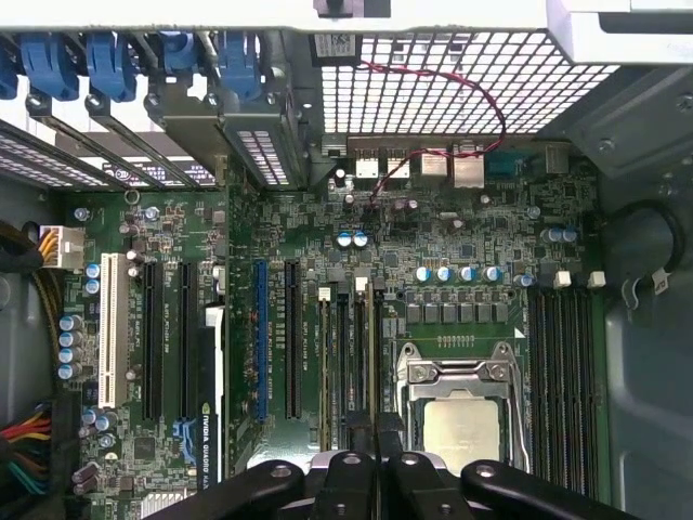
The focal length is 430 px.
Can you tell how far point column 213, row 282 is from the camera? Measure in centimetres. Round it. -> About 25 centimetres.
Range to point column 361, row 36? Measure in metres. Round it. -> About 0.12 metres.
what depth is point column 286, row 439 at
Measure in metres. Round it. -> About 0.25 metres.
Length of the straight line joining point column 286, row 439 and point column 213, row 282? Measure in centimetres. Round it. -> About 10 centimetres.
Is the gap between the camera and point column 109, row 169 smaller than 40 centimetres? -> Yes.
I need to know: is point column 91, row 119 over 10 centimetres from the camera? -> Yes.
